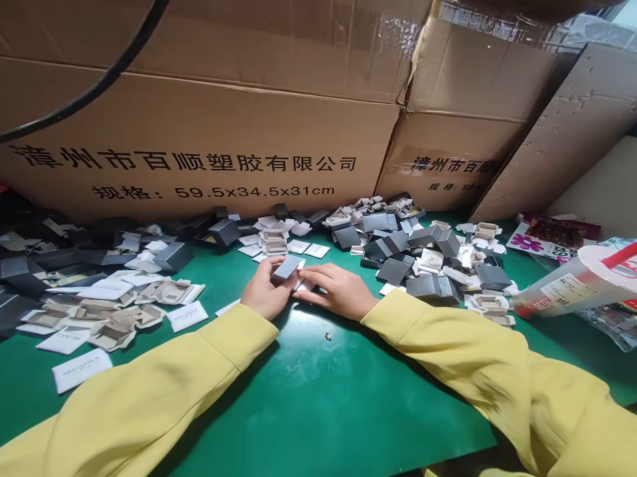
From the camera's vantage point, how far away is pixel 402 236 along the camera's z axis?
14.96 inches

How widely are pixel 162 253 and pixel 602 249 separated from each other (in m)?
0.636

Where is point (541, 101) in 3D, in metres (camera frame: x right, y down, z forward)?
(0.416, -0.342, 0.337)

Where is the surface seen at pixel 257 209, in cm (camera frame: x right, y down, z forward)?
(-12.3, -8.2, 47.2)

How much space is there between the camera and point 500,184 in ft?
1.485

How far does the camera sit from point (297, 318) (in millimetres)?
326

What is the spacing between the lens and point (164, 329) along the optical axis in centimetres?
31.8

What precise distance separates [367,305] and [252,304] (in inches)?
5.91

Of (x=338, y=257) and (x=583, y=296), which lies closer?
(x=583, y=296)

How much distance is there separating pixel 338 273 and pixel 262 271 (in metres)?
0.107

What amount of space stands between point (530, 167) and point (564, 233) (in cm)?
24.9

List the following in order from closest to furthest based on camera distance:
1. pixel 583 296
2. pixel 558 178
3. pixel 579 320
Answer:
pixel 583 296 < pixel 579 320 < pixel 558 178

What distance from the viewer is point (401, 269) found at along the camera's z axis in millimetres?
360

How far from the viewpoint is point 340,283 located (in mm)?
292

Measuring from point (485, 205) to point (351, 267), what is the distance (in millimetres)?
430

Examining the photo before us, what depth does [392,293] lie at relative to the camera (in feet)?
1.006

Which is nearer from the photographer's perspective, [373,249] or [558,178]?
[373,249]

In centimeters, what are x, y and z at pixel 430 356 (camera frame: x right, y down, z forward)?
(13.5, 19.1, 23.7)

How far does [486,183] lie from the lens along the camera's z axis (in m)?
0.496

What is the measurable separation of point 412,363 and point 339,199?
407 millimetres

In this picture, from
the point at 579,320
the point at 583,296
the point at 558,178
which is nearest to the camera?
the point at 583,296

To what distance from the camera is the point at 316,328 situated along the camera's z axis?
0.312m

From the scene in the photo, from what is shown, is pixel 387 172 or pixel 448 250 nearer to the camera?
pixel 448 250
